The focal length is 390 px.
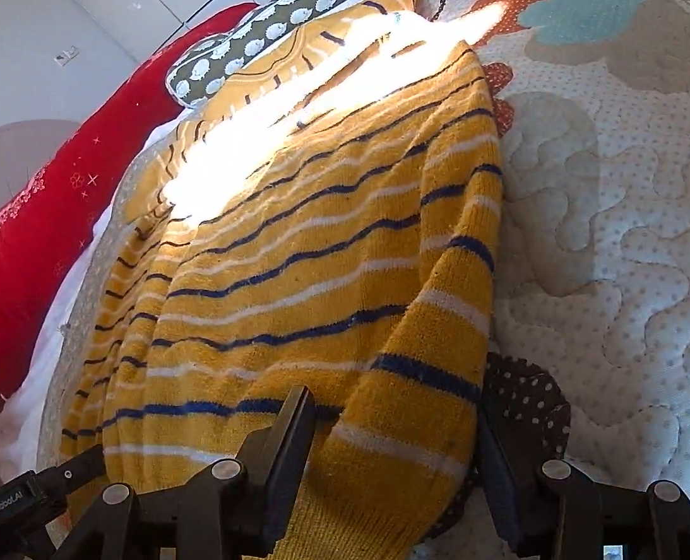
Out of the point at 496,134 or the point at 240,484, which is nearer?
the point at 240,484

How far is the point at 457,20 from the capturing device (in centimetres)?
26.7

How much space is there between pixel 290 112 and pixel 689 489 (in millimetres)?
359

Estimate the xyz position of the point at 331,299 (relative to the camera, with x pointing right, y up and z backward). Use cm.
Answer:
(-0.6, -0.8, -15.5)

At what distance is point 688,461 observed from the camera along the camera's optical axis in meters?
0.061

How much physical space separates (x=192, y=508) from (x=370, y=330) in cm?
8.7

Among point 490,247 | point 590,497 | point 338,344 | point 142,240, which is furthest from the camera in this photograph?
point 142,240

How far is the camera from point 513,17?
0.717 ft

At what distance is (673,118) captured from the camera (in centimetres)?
11.0

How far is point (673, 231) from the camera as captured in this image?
0.093m

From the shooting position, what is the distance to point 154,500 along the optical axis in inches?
2.71

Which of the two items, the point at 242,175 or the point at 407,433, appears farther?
the point at 242,175

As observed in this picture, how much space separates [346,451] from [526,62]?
0.718 feet

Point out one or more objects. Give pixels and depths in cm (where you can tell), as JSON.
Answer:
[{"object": "red pillow", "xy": [47, 237]}, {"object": "spotted olive cushion", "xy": [268, 42]}, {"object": "heart-patterned quilt", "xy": [678, 269], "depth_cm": 8.6}]

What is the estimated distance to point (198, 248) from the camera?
0.265m

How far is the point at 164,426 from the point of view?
0.162 m

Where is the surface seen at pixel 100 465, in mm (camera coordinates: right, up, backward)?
(-171, -122, -203)

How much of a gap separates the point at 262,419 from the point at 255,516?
0.066m
